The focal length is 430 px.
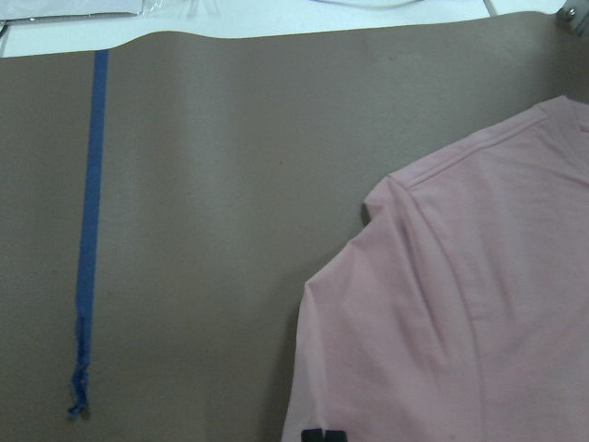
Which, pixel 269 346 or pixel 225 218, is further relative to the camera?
pixel 225 218

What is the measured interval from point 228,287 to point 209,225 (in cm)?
4.4

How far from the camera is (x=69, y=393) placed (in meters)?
0.240

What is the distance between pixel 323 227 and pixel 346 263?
0.028m

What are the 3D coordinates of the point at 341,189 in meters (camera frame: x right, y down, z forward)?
(0.032, -0.021, 0.295)

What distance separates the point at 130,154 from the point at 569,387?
31.1cm

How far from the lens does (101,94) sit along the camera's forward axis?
1.062ft

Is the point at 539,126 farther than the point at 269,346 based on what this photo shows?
Yes

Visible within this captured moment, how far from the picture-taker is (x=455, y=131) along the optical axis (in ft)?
1.035

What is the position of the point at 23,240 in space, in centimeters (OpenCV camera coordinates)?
(-17.4, 1.2, 27.7)

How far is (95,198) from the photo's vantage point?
0.948ft

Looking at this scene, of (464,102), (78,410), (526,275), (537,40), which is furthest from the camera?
(537,40)

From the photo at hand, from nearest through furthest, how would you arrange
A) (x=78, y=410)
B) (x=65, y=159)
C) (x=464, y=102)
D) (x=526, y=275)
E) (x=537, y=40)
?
(x=78, y=410) → (x=526, y=275) → (x=65, y=159) → (x=464, y=102) → (x=537, y=40)

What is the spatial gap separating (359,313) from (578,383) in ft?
0.425

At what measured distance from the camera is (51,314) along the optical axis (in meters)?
0.258

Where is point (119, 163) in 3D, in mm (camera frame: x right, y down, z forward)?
(-121, -40, 300)

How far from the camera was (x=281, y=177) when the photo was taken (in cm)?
29.8

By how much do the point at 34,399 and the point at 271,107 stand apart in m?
0.239

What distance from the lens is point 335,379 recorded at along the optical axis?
0.802 feet

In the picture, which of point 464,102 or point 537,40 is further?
point 537,40

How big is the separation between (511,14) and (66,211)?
1.253 ft

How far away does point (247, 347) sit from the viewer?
251mm

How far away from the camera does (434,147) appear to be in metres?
0.310
